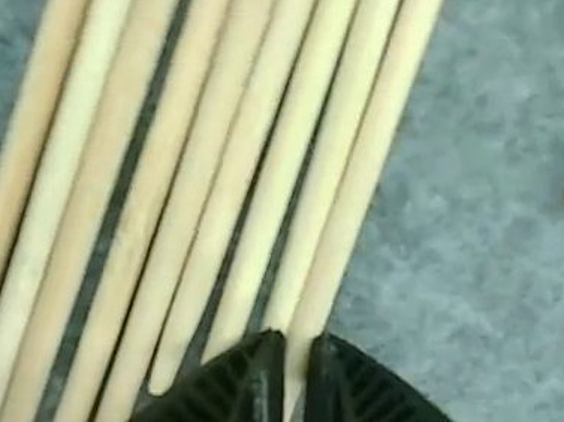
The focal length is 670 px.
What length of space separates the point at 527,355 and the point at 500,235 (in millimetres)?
25

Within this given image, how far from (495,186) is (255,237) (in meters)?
0.043

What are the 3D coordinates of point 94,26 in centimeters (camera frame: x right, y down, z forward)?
(-2.8, -2.8, 10.7)

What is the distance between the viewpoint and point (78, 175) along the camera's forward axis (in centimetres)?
11.6

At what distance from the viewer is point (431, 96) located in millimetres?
109

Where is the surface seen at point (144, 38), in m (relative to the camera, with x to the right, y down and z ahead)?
(-0.022, -0.027, 0.110)

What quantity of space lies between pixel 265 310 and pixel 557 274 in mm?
53

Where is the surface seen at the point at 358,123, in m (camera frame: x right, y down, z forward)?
(0.013, -0.015, 0.112)

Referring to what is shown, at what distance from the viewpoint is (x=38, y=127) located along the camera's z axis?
0.113 m

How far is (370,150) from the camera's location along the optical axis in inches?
4.42

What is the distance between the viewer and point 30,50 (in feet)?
0.367

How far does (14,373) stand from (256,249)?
0.051 m

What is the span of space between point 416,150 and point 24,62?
0.212 feet

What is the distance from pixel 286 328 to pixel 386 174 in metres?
0.035

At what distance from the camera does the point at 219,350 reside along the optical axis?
0.126 m

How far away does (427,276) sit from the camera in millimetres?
118

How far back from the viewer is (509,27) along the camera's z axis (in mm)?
104

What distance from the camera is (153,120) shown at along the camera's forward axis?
0.115 m
